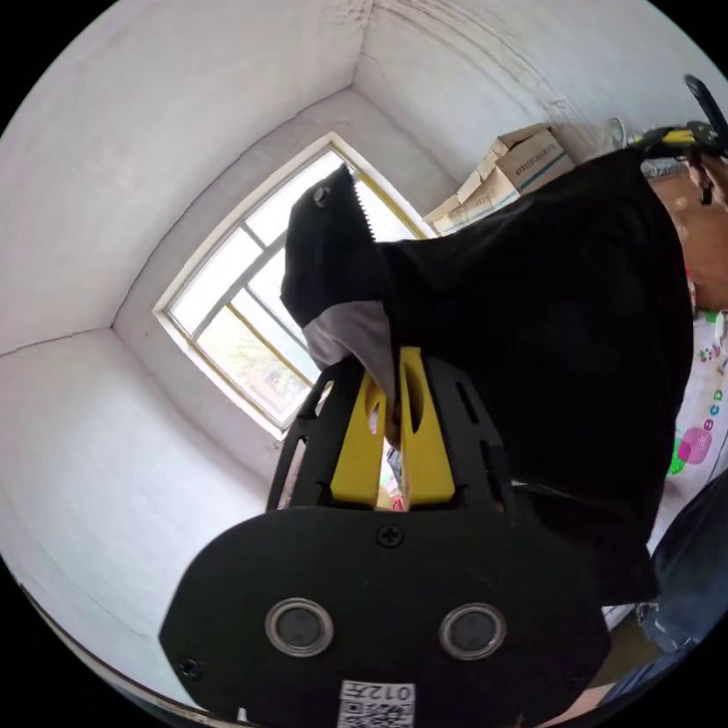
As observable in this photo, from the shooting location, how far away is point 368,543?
4.7 centimetres

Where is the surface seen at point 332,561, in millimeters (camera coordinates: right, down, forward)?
(-8, 43, 44)

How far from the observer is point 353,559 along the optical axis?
0.04 metres

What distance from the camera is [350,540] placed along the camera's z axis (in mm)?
48

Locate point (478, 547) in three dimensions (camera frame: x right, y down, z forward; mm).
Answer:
(25, 42, 43)

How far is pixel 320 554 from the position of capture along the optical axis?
45 millimetres

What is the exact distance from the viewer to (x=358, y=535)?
0.05m

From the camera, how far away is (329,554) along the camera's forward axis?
1.79 inches

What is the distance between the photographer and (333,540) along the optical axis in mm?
48

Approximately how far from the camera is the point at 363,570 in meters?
0.04

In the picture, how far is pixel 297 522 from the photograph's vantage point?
0.168 ft

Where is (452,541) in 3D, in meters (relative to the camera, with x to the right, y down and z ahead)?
(0.019, 0.041, 0.045)
